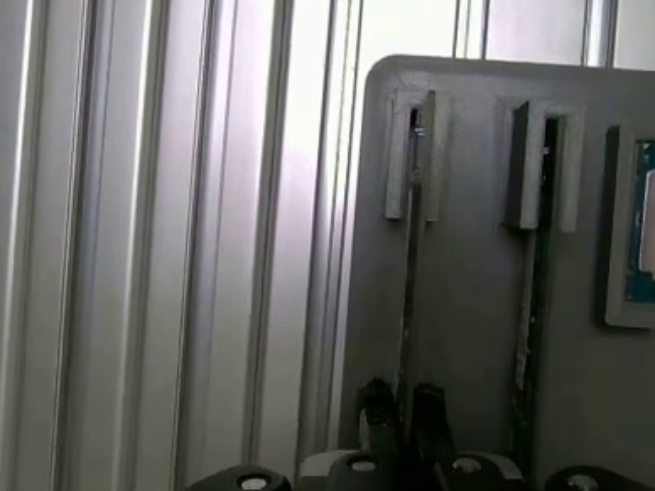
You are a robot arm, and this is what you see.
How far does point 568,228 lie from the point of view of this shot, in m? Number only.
0.174

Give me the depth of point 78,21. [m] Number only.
0.215

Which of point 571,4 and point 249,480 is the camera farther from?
point 571,4

